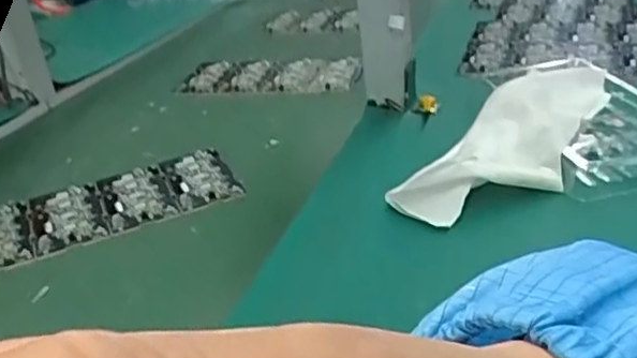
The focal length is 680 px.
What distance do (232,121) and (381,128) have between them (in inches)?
6.70

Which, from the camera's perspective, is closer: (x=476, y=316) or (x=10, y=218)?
(x=476, y=316)

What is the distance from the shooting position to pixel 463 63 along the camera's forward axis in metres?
0.775

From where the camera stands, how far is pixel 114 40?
47.04 inches

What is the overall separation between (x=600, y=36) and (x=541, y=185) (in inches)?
16.14

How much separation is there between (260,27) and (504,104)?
0.568 m

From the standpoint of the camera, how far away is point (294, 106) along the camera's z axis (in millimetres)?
745

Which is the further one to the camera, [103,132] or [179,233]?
[103,132]

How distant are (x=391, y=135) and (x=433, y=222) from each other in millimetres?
171

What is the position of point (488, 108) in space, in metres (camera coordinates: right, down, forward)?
(0.144, -0.059, 0.566)

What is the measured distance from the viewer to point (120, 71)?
3.070 feet

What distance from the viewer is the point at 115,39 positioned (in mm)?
1198

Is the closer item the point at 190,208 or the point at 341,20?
the point at 190,208

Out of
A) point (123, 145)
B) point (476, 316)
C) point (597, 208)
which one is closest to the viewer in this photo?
point (476, 316)

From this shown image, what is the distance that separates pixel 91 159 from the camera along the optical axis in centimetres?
71.5

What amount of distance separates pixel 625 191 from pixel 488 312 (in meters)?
0.389

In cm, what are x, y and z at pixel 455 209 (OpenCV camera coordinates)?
(9.7, 2.2, 47.5)

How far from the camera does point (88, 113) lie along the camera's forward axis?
2.706ft

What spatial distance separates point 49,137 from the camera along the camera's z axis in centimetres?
77.8

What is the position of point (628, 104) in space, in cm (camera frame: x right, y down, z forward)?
(28.2, -6.8, 60.2)

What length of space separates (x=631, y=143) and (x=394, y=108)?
0.216 meters

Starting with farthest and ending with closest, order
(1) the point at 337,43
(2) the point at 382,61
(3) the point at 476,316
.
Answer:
1. (1) the point at 337,43
2. (2) the point at 382,61
3. (3) the point at 476,316

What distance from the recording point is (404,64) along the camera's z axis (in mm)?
630
